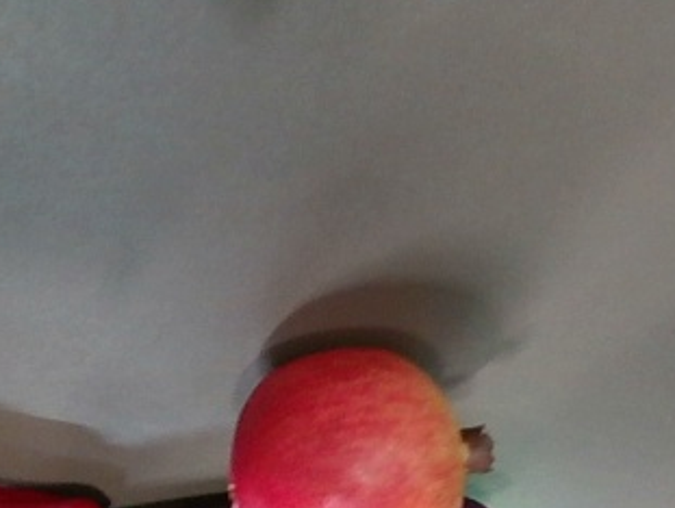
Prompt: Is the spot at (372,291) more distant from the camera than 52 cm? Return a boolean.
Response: False

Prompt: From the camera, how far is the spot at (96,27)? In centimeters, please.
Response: 18.6

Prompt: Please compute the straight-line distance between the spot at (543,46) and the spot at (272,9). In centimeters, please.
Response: 6.4

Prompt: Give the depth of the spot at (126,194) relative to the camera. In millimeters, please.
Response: 226

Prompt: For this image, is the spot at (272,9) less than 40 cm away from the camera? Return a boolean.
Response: True

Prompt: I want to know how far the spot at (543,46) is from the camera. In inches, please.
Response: 7.8

